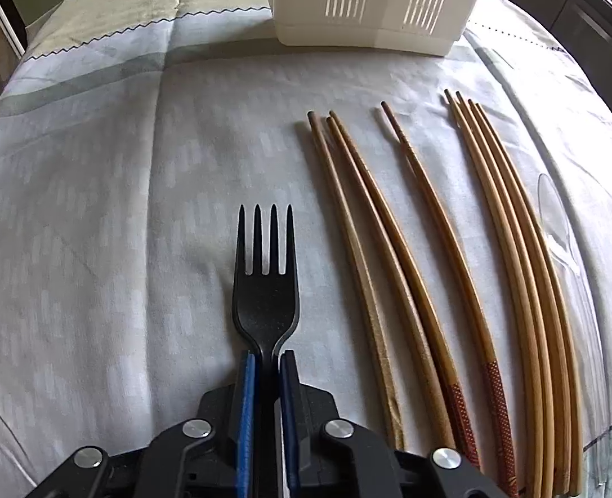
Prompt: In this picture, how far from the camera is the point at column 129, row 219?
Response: 144 mm.

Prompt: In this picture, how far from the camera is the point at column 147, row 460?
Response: 59 mm.

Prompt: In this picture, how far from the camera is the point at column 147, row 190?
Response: 151 mm.

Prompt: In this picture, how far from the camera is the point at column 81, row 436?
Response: 104 mm.

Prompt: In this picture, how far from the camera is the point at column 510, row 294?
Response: 149 mm.

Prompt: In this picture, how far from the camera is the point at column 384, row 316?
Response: 139 mm.

